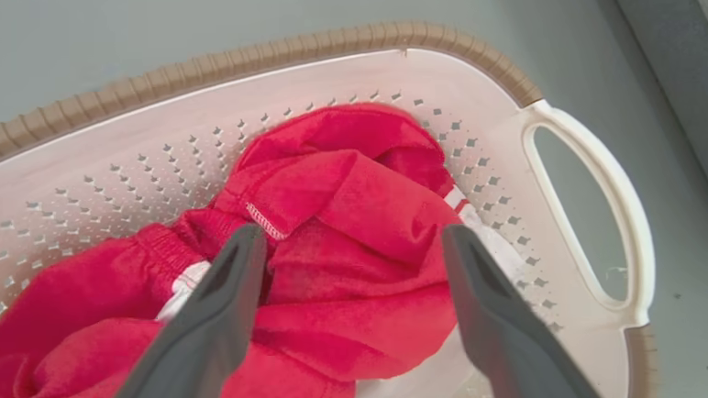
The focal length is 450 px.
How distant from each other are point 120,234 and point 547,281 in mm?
242

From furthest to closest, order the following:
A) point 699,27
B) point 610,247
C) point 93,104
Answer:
point 610,247, point 699,27, point 93,104

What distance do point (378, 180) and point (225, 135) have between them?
0.273 feet

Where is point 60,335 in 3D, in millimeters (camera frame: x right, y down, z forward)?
(-147, 68, 228)

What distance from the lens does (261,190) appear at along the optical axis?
0.23 m

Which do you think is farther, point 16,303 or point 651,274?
point 16,303

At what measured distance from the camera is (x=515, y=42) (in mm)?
431

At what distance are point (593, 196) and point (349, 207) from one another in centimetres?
29.9

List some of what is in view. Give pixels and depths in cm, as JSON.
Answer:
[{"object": "red clothing", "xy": [79, 335], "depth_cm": 21.5}, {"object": "basket", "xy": [143, 87], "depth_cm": 17.3}]

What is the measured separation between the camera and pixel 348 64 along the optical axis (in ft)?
0.70

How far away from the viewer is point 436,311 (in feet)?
0.69

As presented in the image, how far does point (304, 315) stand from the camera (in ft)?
0.71

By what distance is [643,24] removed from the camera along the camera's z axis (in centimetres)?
35.9

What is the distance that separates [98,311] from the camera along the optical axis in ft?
0.78

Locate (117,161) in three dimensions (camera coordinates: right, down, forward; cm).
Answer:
(-10.9, -1.7, 20.7)

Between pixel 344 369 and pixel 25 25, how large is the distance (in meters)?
0.33

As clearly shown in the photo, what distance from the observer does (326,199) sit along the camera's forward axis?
0.22 m
